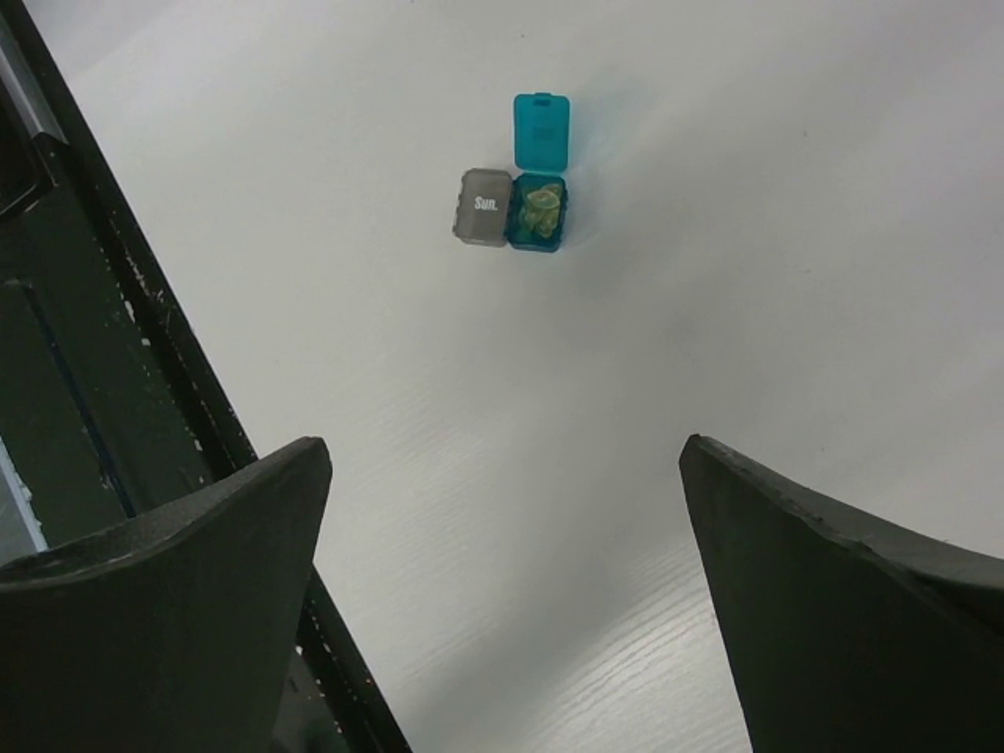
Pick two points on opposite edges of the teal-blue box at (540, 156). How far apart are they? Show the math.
Real span: about 7.6 cm
Edges: (535, 249), (545, 93)
Span in the image = sqrt((545 - 535)^2 + (249 - 93)^2) = 156 px
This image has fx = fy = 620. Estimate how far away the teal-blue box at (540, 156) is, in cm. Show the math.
Distance from the camera = focal length * real span / span in the image = 620 * 7.6 / 156 = 30.2 cm
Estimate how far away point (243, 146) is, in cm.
38.7
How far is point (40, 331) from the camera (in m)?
0.40
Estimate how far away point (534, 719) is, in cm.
32.0
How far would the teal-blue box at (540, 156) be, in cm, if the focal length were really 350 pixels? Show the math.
Distance from the camera = focal length * real span / span in the image = 350 * 7.6 / 156 = 17.1 cm
